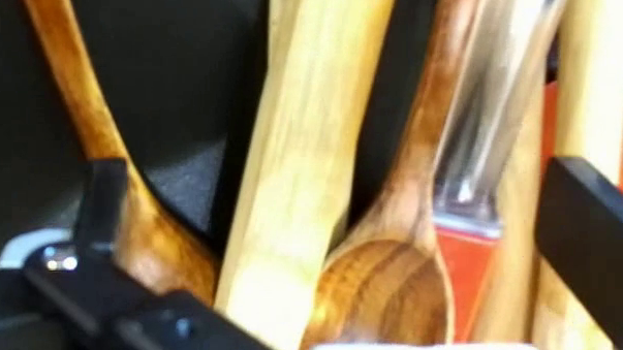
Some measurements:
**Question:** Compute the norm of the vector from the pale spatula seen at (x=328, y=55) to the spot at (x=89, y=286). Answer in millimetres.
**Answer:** It's about 90 millimetres.

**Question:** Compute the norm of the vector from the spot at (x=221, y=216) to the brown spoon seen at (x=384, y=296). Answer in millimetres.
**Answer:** It's about 46 millimetres.

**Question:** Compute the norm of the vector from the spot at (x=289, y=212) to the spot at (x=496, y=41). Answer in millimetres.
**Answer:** It's about 62 millimetres.

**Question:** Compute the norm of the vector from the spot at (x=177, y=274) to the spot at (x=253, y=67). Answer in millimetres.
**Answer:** It's about 56 millimetres.

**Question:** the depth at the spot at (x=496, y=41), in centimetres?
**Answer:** Depth: 18.0 centimetres.

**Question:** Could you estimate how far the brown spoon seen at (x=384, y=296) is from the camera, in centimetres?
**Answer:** Estimated at 19.5 centimetres.

